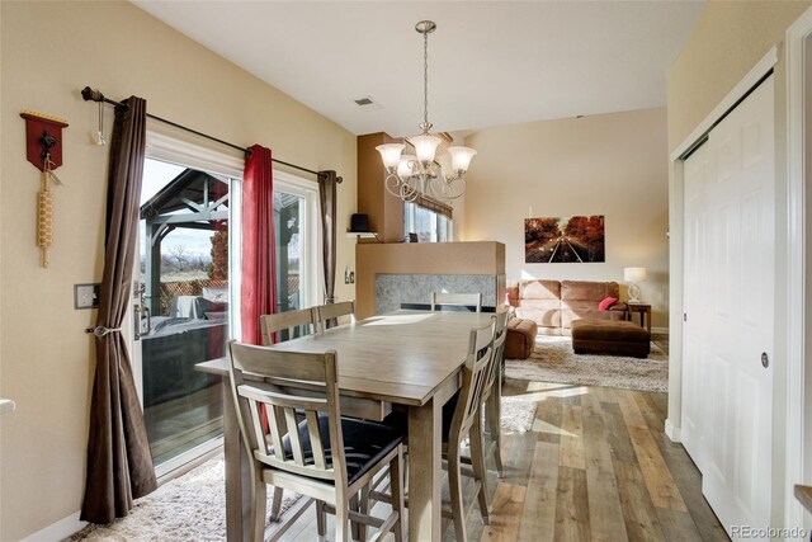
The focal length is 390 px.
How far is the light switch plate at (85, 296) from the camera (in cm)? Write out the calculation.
Edge pixels: (73, 295), (100, 295)
Real span ≈ 13.2 cm
Apparent span = 100 - 73 = 27 px
Distance from the camera = focal length × real span / apparent span = 390 × 13.2 / 27 = 190.7 cm
